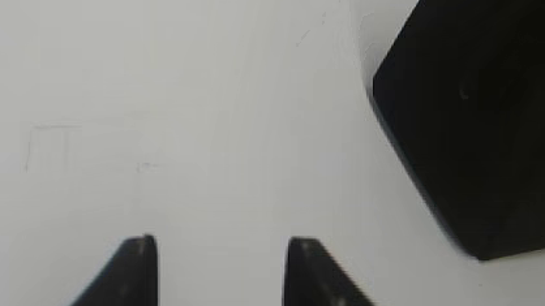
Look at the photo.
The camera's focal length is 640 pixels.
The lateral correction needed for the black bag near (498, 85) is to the right.
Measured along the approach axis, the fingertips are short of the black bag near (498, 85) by 26 cm.
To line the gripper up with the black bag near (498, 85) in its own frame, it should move 17 cm to the right and 5 cm down.
